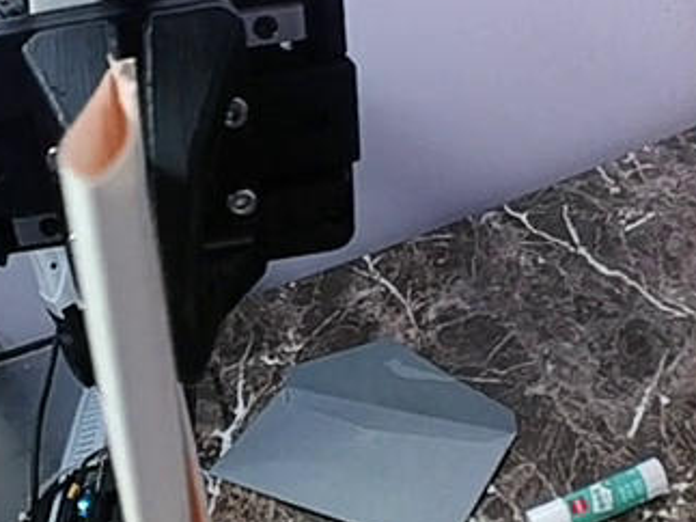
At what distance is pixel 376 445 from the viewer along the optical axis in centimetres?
54.6

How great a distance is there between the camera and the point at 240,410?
0.634 meters

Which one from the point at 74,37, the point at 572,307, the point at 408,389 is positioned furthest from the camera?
the point at 572,307

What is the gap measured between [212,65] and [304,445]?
1.540 ft

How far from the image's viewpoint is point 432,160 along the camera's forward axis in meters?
0.815

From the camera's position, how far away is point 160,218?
11.2cm

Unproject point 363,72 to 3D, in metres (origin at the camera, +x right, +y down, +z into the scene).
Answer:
(0.019, -0.195, 0.757)

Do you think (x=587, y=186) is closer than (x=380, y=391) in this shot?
No

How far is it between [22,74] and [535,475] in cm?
43.0

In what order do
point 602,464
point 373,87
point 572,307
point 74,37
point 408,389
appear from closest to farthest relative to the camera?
point 74,37
point 602,464
point 408,389
point 572,307
point 373,87

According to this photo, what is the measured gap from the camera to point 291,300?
76.6cm

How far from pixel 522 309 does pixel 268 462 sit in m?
0.252

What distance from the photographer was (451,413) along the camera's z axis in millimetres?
552

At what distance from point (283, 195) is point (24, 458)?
0.592m

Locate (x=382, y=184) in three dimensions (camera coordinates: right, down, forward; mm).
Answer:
(38, -84, 816)

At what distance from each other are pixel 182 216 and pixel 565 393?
476mm

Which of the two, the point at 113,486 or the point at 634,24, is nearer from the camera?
the point at 113,486

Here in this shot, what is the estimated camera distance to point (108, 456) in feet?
2.032

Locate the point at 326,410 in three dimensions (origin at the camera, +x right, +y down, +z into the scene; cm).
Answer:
(-1.6, 12.2, 59.8)

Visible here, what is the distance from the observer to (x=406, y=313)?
68.7cm

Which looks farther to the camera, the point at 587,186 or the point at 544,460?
the point at 587,186

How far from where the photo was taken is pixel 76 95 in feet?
0.426

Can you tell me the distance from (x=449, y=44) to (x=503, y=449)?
439mm
